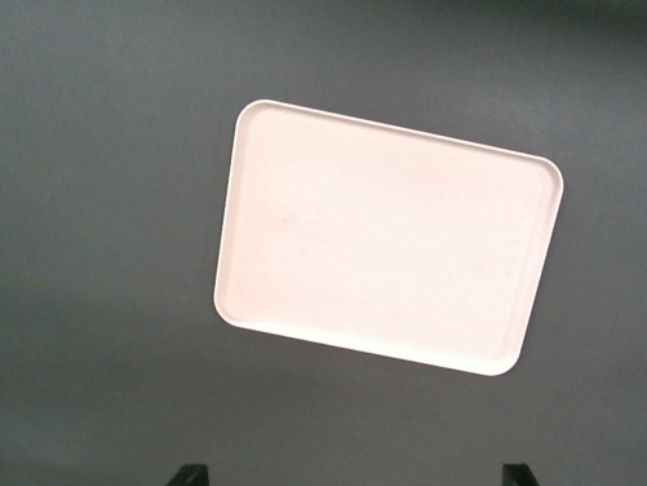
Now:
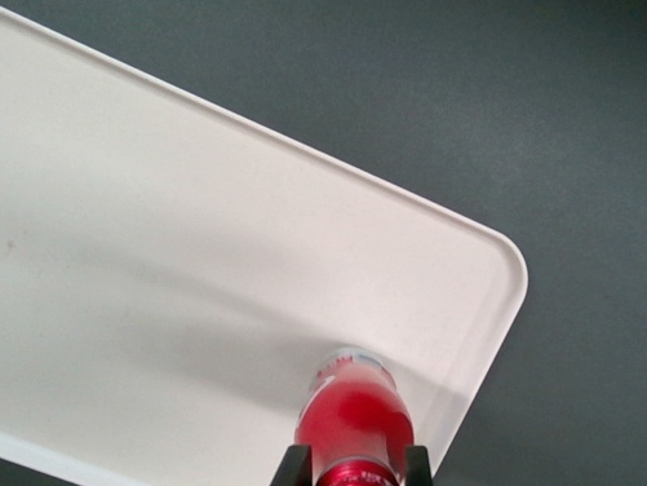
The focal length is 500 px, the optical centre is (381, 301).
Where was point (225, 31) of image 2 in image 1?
[377, 85]
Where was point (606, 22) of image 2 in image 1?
[576, 30]
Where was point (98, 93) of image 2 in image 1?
[320, 132]
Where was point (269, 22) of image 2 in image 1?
[399, 75]
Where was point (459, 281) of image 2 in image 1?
[524, 190]
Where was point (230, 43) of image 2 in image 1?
[381, 91]
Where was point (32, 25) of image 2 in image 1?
[285, 106]
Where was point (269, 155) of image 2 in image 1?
[410, 144]
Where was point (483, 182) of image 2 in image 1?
[526, 133]
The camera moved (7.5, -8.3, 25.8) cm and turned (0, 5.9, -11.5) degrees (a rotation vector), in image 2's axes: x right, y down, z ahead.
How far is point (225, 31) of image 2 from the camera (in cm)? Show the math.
Same point in image 1: (377, 85)
Lens distortion: small
With the camera's turn undone = (377, 85) rotated by (0, -5.9, 11.5) degrees = (369, 83)
Disparity in x = 369 - 225 = 144 px
Pixels from centre = 369 - 381 = -12 px
Depth = (focal length * move right - pixels from centre * move ahead) / disparity = (500 * 7.5 - (-12) * 25.8) / 144 = (3750 - (-309.6)) / 144 = 4059.6 / 144 = 28.2 cm
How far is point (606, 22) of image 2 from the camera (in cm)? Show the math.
Same point in image 1: (576, 30)
Lens distortion: small
With the camera's turn undone = (576, 30) rotated by (0, -5.9, 11.5) degrees = (566, 78)
Disparity in y = 78 - 22 = 56 px
Pixels from centre = 78 - 301 = -223 px
Depth = (focal length * move down - pixels from centre * move ahead) / disparity = (500 * (-8.3) - (-223) * 25.8) / 56 = (-4150 - (-5753.4)) / 56 = 1603.4 / 56 = 28.6 cm
